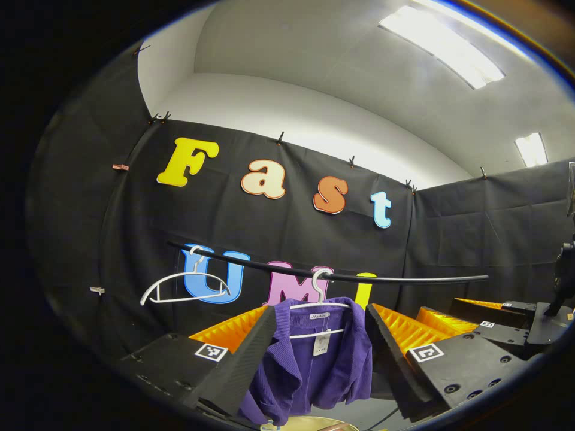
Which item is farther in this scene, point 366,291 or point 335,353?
point 366,291

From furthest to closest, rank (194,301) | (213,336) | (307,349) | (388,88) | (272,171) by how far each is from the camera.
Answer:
(388,88) > (272,171) > (194,301) > (307,349) > (213,336)

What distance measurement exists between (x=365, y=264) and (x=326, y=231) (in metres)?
0.302

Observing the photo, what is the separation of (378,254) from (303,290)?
46.5 centimetres

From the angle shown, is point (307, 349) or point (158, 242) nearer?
point (307, 349)

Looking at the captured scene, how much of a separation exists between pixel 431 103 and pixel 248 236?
7.359 ft

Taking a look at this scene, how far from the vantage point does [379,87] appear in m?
1.389

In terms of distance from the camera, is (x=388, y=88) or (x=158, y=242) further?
(x=388, y=88)

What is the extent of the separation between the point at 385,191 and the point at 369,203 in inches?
6.53

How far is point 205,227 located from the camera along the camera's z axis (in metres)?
0.853

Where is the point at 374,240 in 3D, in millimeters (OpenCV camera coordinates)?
(484, 164, 982)

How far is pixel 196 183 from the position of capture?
0.900m

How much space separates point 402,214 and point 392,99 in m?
1.582

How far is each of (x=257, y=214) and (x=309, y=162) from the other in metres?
0.468

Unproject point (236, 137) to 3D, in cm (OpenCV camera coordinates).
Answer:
(-32.4, -52.4, 103.7)

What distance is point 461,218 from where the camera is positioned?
0.677 metres

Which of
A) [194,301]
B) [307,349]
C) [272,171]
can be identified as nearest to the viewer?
[307,349]

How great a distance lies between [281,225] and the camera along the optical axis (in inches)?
36.94

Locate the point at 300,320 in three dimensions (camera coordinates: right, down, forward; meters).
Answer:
(0.019, 0.257, 0.357)

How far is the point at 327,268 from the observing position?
92.9cm

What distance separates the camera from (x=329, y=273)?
0.381 m

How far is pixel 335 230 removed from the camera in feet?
3.270

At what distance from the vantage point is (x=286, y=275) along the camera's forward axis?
881 millimetres
